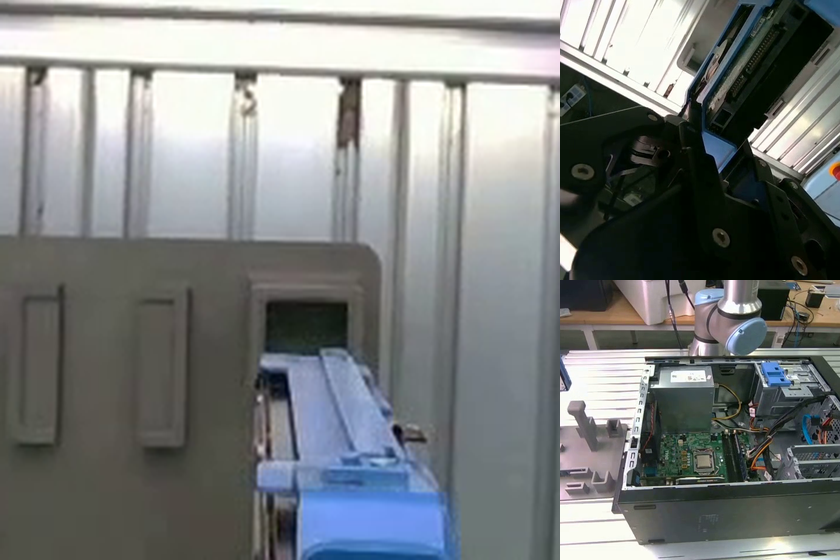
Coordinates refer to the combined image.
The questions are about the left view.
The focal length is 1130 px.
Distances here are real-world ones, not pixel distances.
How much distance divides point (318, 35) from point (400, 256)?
9.0cm

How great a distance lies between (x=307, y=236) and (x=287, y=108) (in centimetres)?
4.9

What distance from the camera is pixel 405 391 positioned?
43.1cm

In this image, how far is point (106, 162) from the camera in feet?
1.398

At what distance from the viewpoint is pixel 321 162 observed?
1.399 feet

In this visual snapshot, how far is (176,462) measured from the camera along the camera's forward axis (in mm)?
423

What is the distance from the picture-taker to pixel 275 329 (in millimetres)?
397

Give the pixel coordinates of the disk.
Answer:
(337, 445)

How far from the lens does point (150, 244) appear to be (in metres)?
0.419

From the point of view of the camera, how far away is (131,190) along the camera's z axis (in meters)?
0.430

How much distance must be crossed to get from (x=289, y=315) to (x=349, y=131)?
0.080m

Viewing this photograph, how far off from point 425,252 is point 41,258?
145mm

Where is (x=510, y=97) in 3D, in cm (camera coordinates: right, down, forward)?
(8.8, -7.0, 42.5)

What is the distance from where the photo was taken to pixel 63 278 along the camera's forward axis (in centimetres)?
41.9

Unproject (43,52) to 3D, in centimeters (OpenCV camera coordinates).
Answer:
(-9.1, -8.8, 42.4)

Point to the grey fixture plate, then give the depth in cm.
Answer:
(97, 558), 42.7 cm
